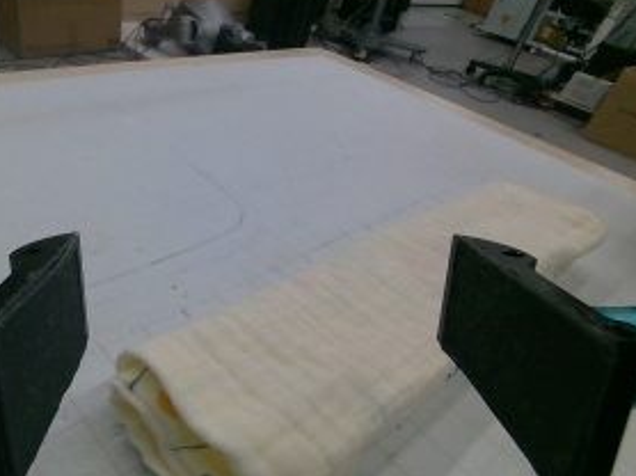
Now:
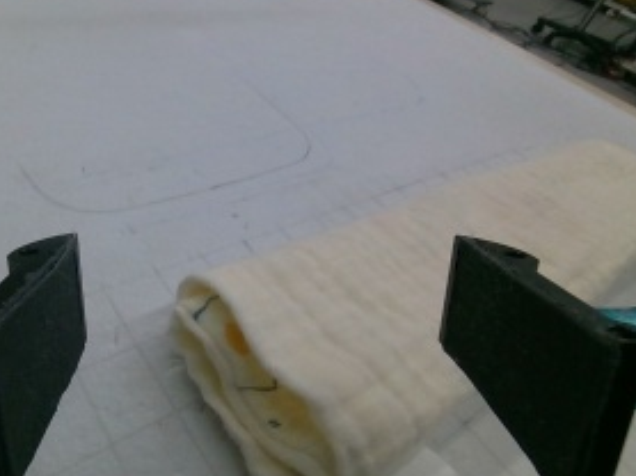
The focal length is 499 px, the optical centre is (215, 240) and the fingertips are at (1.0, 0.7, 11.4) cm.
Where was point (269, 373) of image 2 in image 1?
[195, 432]
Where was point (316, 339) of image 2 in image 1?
[237, 396]
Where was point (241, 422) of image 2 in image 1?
out of view
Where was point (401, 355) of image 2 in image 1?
[315, 402]
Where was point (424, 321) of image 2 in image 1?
[337, 369]
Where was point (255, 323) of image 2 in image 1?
[180, 389]
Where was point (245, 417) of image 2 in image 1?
[181, 475]
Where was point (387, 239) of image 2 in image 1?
[305, 296]
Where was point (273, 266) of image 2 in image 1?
[200, 334]
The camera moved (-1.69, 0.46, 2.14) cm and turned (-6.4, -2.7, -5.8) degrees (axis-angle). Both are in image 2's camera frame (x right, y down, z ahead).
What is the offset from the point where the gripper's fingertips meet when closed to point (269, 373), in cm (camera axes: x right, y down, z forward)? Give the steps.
Match in image 1: (195, 432)
Lens distortion: small
Corrected for the turn = (195, 432) rotated by (6.4, 2.7, 5.8) degrees = (203, 369)
Disparity in x = 203 - 269 = -66 px
Pixels from centre = 203 - 215 = -12 px
Depth = (focal length * move right - pixels from centre * move ahead) / disparity = (499 * (-1.69) - (-12) * 2.14) / (-66) = (-843.31 - (-25.68)) / (-66) = -817.63 / (-66) = 12.4 cm
Right of the camera = (x - centre x) * depth / focal length = (269 - 215) * 12.4 / 499 = 1.3 cm
Down from the camera = (y - centre y) * depth / focal length = (373 - 240) * 12.4 / 499 = 3.3 cm
From the fingertips = (right, down, depth) - fingertips = (1.3, 3.3, 12.4) - (1.0, 0.7, 11.4) = (0.3, 2.6, 1.0) cm
Is that point where the fingertips would close? no
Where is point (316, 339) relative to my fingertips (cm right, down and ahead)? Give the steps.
Match in image 1: (237, 396)
Lens distortion: small
Corrected for the turn = (237, 396) rotated by (6.4, 2.7, 5.8) degrees = (247, 340)
Disparity in x = 247 - 316 = -69 px
Pixels from centre = 247 - 215 = 32 px
Depth = (focal length * move right - pixels from centre * move ahead) / disparity = (499 * (-1.69) - 32 * 2.14) / (-69) = (-843.31 - 68.48) / (-69) = -911.79 / (-69) = 13.2 cm
Right of the camera = (x - centre x) * depth / focal length = (316 - 215) * 13.2 / 499 = 2.7 cm
Down from the camera = (y - centre y) * depth / focal length = (339 - 240) * 13.2 / 499 = 2.6 cm
From the fingertips = (right, down, depth) - fingertips = (2.7, 2.6, 13.2) - (1.0, 0.7, 11.4) = (1.7, 1.9, 1.8) cm
Is that point where the fingertips would close? no
